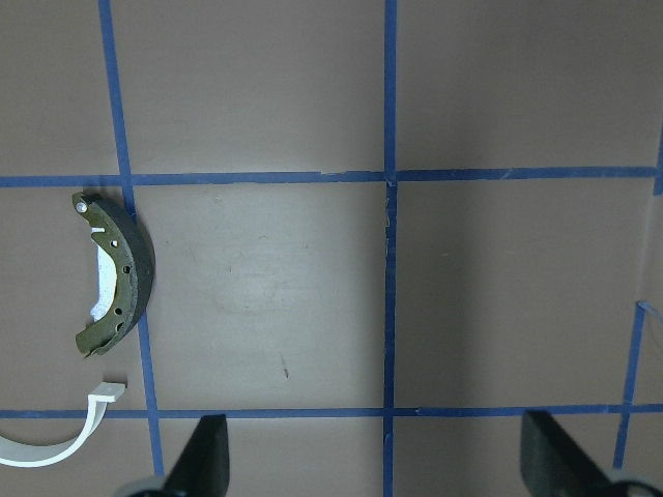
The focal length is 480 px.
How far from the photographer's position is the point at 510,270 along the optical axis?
45.4 cm

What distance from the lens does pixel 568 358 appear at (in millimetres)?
474

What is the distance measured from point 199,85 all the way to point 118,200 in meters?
0.13

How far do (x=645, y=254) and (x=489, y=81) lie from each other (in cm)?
22.0

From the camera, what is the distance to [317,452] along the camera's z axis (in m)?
0.50

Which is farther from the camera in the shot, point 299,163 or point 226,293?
point 226,293

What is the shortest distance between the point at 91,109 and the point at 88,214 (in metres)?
0.09

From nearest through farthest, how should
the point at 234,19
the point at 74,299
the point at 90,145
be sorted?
the point at 234,19
the point at 90,145
the point at 74,299

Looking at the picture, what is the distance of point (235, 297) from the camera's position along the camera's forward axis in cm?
46.3

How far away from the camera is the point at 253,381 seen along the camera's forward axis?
1.589 feet

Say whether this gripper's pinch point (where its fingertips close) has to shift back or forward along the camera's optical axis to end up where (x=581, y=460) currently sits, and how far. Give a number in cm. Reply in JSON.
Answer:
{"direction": "back", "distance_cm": 4.6}

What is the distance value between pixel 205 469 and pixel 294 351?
14.09 inches

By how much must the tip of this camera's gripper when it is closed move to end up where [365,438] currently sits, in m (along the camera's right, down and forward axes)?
(0.020, 0.138, 0.338)

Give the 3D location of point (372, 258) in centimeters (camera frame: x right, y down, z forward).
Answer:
(3.6, 0.7, 45.2)

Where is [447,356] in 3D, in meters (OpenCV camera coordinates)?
(0.111, 0.105, 0.475)

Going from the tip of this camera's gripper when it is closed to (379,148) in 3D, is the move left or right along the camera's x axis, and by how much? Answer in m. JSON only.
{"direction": "right", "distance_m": 0.028}

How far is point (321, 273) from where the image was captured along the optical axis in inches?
17.98

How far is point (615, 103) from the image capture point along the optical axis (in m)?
0.42

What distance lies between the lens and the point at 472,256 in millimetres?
451

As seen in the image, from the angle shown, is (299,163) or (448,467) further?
(448,467)

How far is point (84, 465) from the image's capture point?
51.1cm

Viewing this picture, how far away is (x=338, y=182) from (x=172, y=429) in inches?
12.10

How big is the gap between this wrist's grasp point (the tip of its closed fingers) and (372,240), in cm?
29.7

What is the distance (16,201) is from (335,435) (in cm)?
38.3

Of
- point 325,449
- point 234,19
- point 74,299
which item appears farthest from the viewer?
point 325,449

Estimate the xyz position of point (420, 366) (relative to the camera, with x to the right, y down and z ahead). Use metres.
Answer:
(0.085, 0.115, 0.478)

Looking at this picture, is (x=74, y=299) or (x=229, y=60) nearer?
(x=229, y=60)
